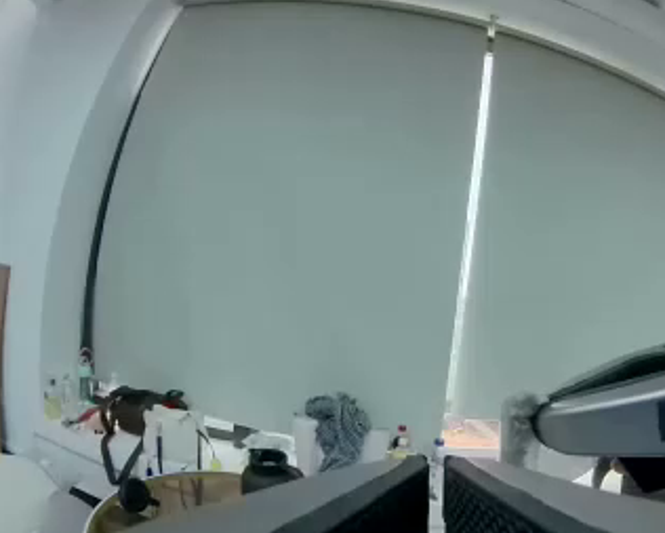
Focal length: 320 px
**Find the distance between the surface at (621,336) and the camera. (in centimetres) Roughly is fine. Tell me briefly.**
Maybe 101 cm.

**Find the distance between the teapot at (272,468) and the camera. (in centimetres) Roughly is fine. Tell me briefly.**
Maybe 73 cm.

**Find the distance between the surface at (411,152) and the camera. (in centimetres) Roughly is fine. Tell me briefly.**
Maybe 129 cm.

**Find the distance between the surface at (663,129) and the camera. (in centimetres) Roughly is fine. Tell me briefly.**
Maybe 109 cm.

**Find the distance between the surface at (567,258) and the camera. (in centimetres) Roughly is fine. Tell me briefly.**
Maybe 111 cm.

